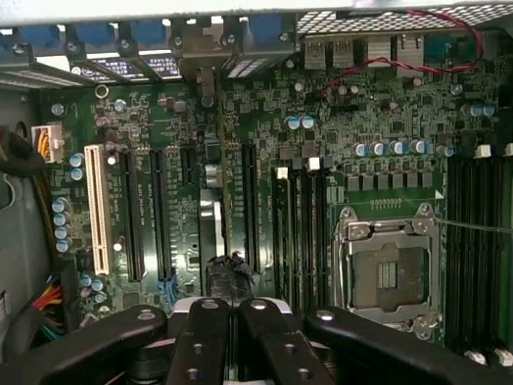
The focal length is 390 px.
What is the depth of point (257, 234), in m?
0.265
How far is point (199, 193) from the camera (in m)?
0.263
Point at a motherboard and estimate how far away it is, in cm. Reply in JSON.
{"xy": [302, 173], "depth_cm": 25.8}
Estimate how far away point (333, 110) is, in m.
0.260
